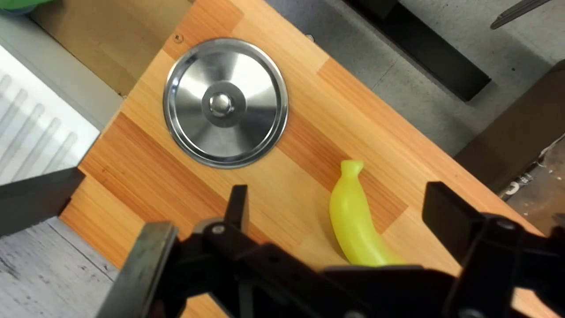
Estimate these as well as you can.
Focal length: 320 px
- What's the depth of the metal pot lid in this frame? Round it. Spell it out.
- Twenty-five centimetres
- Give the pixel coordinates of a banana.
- (x=353, y=212)
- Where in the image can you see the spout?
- No spout in this image
